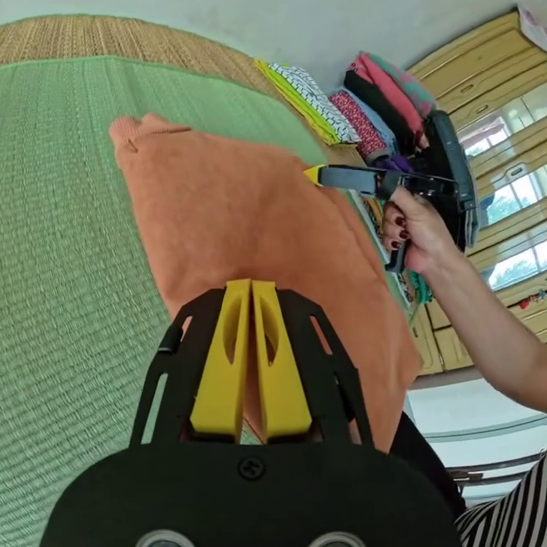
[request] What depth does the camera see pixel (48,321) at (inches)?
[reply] 5.0 in.
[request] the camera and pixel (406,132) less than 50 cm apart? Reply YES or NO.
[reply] NO.
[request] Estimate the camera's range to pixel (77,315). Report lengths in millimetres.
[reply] 144 mm.
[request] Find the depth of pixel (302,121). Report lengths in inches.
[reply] 25.2 in.
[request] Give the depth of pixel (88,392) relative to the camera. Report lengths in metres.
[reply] 0.129 m.
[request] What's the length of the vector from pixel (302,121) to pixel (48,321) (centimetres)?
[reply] 76.9 cm.
